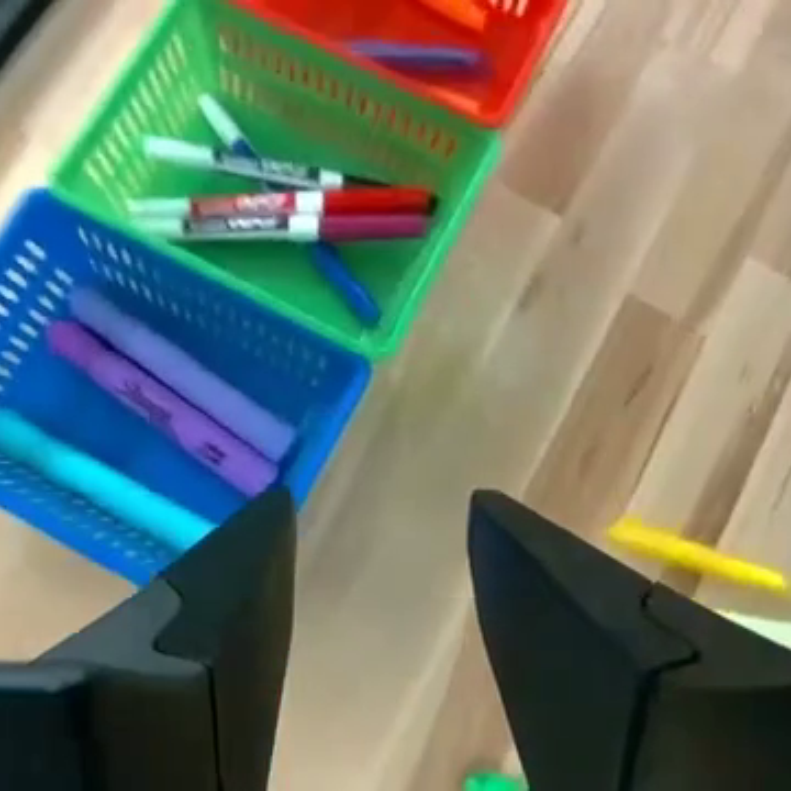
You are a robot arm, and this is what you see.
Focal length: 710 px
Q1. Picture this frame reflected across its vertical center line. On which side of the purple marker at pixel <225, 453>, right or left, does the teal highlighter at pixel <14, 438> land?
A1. right

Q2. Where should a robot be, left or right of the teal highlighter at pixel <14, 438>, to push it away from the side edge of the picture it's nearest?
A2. left

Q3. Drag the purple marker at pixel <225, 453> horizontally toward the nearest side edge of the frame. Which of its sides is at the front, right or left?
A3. left

